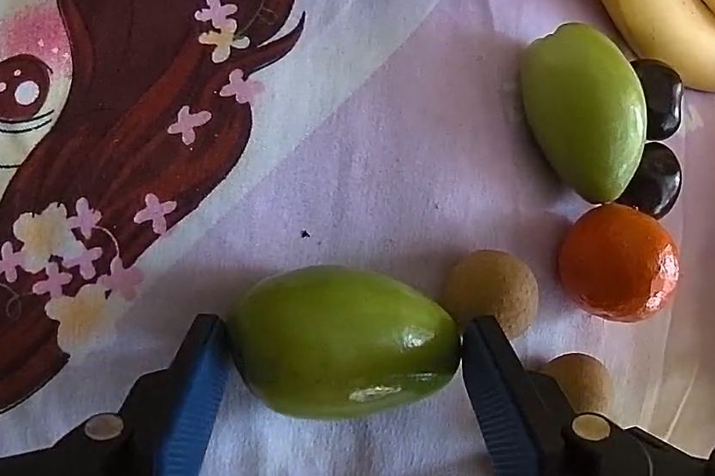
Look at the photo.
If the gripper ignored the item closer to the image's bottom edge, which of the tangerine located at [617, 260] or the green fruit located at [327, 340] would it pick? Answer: the tangerine
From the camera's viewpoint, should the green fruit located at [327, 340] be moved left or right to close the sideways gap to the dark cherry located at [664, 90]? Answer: right
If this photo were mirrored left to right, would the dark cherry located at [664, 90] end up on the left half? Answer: yes
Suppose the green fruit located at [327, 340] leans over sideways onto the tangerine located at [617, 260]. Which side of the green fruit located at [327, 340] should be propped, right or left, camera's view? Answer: right
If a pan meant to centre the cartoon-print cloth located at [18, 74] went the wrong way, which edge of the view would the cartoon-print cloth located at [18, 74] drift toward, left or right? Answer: left
